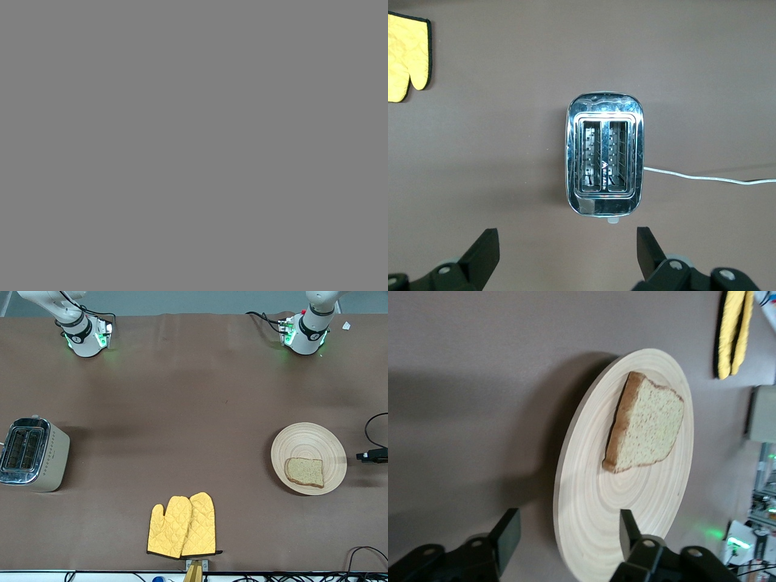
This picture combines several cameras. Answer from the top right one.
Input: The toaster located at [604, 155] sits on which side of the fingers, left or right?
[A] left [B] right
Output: B
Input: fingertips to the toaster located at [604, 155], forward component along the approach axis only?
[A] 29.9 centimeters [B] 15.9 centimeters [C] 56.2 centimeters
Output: A
